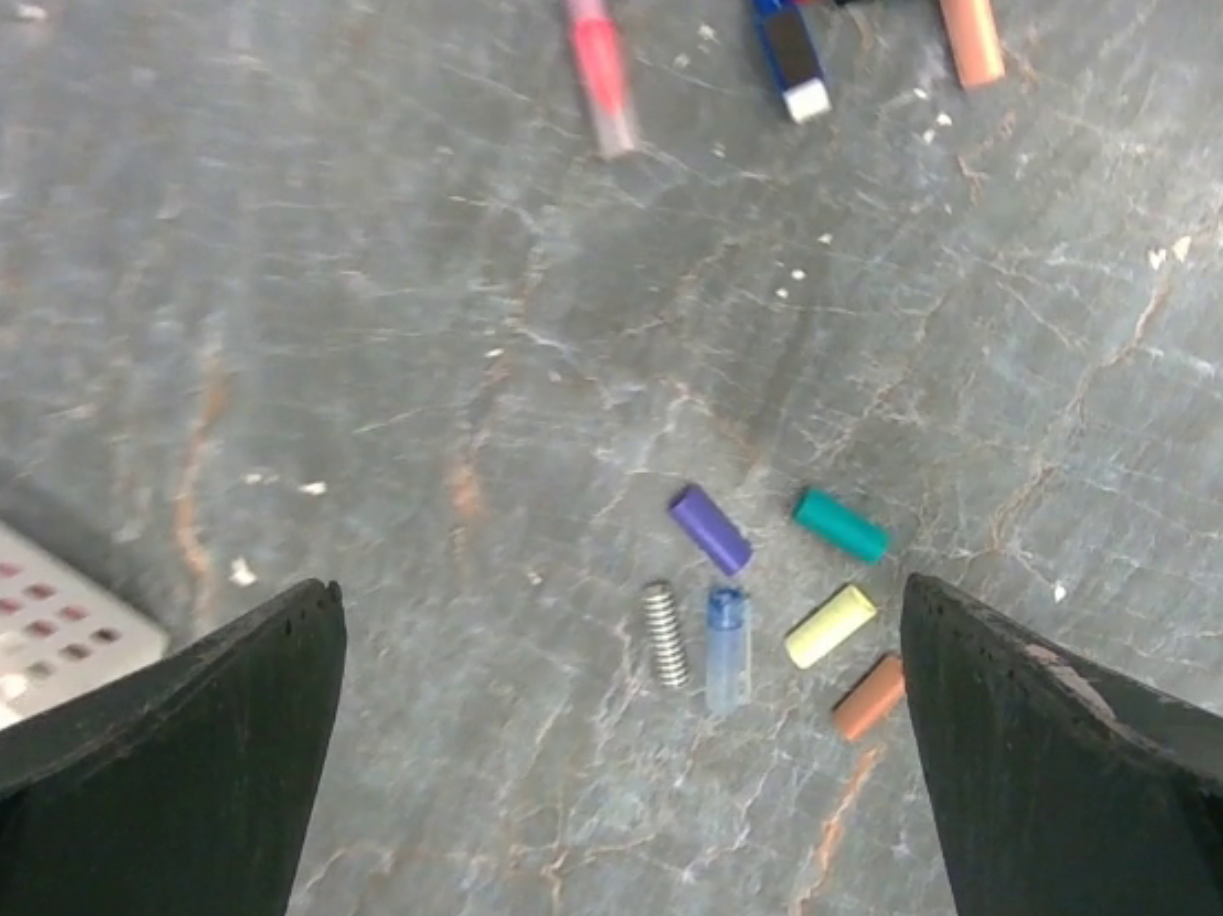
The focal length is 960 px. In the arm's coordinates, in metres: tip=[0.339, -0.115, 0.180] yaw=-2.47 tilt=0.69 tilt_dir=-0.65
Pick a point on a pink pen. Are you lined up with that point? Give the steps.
Pink pen: at (592, 32)
Going straight down, the gripper lands at: (728, 421)
Error right in the picture ≈ -0.039 m
Error up in the picture ≈ 0.118 m
Picture right, in the arm's axes = (cos(yaw), sin(yaw)) = (cos(-2.47), sin(-2.47)) = (-0.783, -0.622)
Picture up, in the arm's axes = (-sin(yaw), cos(yaw)) = (0.622, -0.783)
Move = error right × picture right + error up × picture up = -0.039 × (-0.783, -0.622) + 0.118 × (0.622, -0.783) = (0.104, -0.068) m
New position = tip + move = (0.339, -0.115) + (0.104, -0.068) = (0.443, -0.183) m
Length of the move = √(0.104² + (-0.068)²) = 0.124 m
Lined up (within 0.02 m)? 0.124 ≥ 0.02, so no
